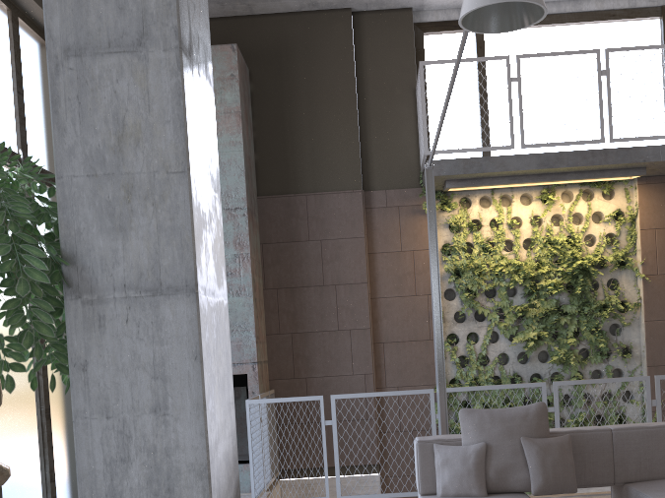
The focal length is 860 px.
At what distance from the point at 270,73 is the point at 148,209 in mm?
7452

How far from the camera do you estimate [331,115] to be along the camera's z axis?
979cm

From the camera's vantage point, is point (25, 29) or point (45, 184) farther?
point (25, 29)

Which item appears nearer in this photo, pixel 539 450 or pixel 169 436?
pixel 169 436

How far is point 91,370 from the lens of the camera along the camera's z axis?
260 centimetres

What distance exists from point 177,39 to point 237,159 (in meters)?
6.30

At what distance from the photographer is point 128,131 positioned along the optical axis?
2.67 m

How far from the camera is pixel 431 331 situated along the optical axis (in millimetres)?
9566

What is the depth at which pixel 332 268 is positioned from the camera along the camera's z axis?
31.4 feet

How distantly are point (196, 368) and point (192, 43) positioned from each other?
1037 millimetres

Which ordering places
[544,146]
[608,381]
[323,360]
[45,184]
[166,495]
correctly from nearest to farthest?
1. [166,495]
2. [45,184]
3. [608,381]
4. [544,146]
5. [323,360]

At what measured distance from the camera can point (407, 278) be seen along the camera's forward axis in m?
9.65

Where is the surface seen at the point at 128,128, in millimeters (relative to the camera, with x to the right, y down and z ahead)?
(-606, -352, 2672)

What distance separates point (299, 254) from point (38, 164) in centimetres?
311

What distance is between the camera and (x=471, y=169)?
29.1ft

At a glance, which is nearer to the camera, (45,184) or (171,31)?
(171,31)

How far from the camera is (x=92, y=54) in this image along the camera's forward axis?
2.70 meters

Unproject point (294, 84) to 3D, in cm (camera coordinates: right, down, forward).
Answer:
(-41, -178, 985)

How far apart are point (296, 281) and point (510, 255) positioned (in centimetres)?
243

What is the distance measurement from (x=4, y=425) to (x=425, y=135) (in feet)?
16.2

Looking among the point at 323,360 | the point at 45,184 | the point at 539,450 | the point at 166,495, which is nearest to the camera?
the point at 166,495

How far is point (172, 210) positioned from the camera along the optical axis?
104 inches

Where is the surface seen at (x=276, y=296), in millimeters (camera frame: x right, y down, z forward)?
(-618, 533, 9582)
